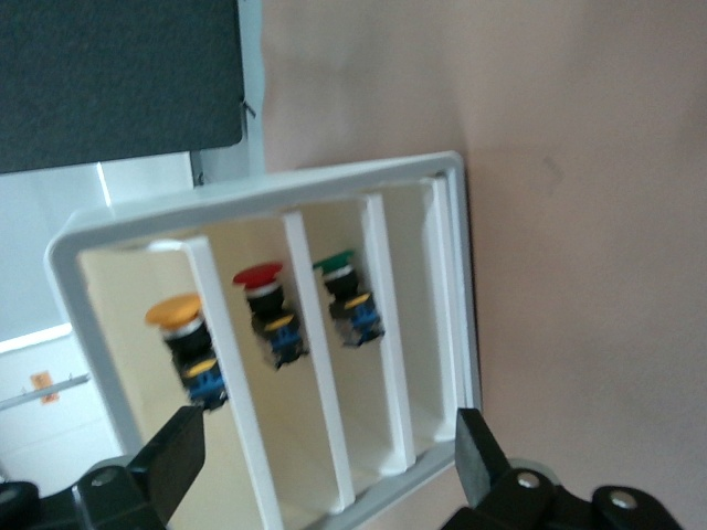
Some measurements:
[request] Point to a red-capped button, then give the depth in m.
[reply] <265, 314>, 0.329 m
[request] Please determine how far apart the spot at <502, 348> and the spot at <554, 44> are. Tell me briefly.
[reply] Around 0.233 m.
[request] Roughly how far is the spot at <315, 300> from the spot at <548, 267> in the actual scene? Tell me briefly.
[reply] It comes to 0.170 m.
[request] Where in the image do you see a green-capped button, and how far from the camera (in m)?
[reply] <346, 299>, 0.352 m
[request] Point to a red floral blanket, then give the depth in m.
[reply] I can't tell, because I don't see any red floral blanket.
